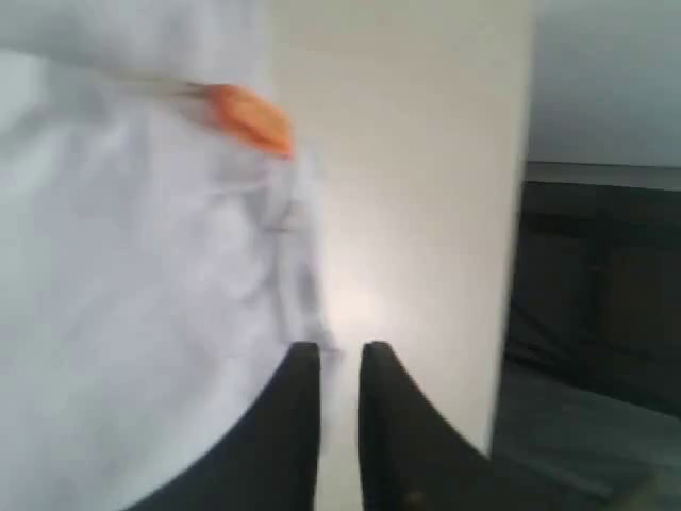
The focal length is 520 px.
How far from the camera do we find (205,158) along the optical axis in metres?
0.21

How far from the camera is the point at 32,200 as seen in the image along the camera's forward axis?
163 mm

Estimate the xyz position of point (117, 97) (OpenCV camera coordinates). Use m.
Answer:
(-0.076, -0.047, 0.182)

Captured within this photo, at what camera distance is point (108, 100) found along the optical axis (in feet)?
0.59

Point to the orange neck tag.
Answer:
(250, 117)

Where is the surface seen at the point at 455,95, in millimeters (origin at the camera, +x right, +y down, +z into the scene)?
(81, -98, 367)

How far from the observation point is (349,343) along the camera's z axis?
30.2cm

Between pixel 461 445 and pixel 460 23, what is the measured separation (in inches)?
13.52

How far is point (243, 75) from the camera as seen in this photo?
223 mm

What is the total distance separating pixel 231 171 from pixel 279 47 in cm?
6.3

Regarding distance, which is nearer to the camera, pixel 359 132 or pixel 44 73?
pixel 44 73

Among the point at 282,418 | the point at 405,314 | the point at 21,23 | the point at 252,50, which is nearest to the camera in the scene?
the point at 282,418

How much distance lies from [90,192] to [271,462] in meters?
0.14

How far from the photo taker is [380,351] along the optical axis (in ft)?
0.36

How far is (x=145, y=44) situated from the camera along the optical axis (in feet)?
0.62

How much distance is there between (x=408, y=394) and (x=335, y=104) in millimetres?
203

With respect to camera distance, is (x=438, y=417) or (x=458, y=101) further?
(x=458, y=101)

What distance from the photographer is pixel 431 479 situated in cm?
6.7
